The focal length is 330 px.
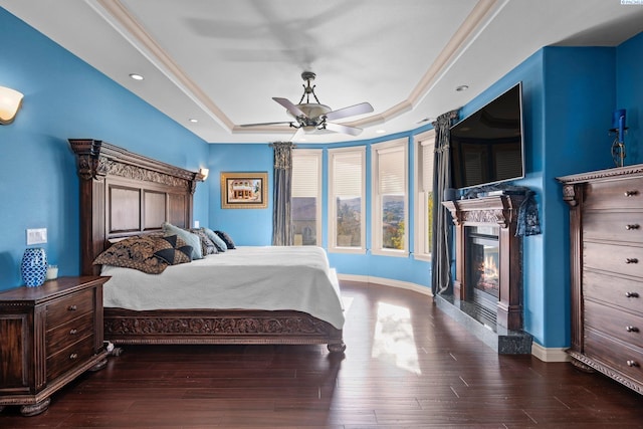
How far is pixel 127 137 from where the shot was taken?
3.68 meters

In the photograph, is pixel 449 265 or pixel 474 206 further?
pixel 449 265

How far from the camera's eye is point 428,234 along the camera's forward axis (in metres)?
5.28

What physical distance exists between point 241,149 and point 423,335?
4639mm

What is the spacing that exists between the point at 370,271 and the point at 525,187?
11.4 feet

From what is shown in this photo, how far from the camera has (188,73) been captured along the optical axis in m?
3.53

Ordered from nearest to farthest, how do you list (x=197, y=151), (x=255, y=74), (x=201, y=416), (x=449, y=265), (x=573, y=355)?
(x=201, y=416) → (x=573, y=355) → (x=255, y=74) → (x=449, y=265) → (x=197, y=151)

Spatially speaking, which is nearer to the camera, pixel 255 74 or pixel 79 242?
pixel 79 242

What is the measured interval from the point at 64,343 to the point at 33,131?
1.60 metres

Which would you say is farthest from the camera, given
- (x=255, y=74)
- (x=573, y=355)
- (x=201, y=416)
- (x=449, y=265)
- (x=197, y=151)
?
(x=197, y=151)

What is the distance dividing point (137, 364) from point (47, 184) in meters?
1.63

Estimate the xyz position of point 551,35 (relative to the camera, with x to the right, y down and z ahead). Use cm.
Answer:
(180, -140, 258)

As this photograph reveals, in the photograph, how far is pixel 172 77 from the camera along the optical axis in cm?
334

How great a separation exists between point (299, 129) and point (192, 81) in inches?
52.2

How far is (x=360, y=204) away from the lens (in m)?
6.23

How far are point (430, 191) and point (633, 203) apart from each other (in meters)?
3.09

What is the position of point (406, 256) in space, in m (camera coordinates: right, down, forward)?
(1.44, 0.72, 5.58)

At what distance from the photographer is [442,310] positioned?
164 inches

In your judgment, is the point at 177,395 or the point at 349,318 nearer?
the point at 177,395

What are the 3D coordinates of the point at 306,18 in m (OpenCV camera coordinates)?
(-0.11, -1.52, 2.55)

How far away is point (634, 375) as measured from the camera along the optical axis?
216 centimetres

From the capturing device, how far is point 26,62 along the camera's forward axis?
2.44 meters

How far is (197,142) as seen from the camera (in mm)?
5719
